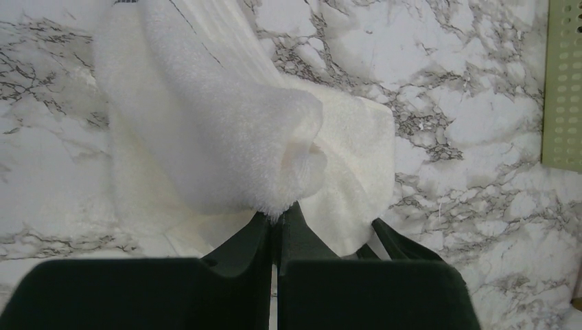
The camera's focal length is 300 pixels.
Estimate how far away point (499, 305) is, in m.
0.494
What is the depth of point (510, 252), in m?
0.479
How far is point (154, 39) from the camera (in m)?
0.189
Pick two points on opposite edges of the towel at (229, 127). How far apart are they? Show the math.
Physical span ≈ 26.3 cm
Edges: (110, 127), (393, 128)
Apparent span = √((393 − 110)² + (128 − 127)²) = 283 px
